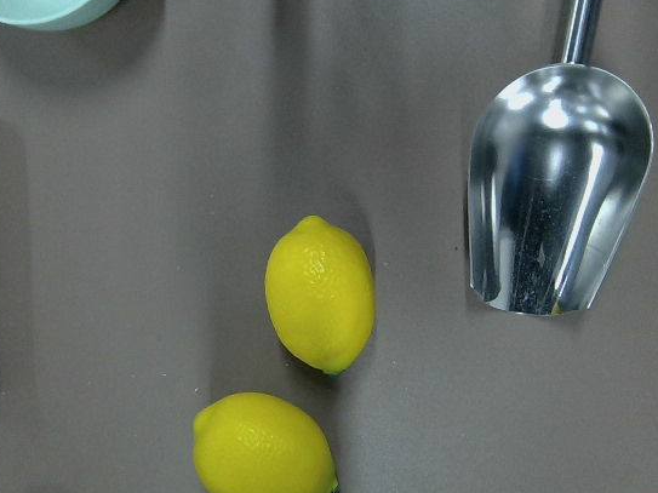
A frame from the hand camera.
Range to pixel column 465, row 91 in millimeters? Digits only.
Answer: 361
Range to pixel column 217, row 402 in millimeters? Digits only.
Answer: 344
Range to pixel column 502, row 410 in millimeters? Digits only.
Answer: 360
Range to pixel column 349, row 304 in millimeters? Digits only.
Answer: 315
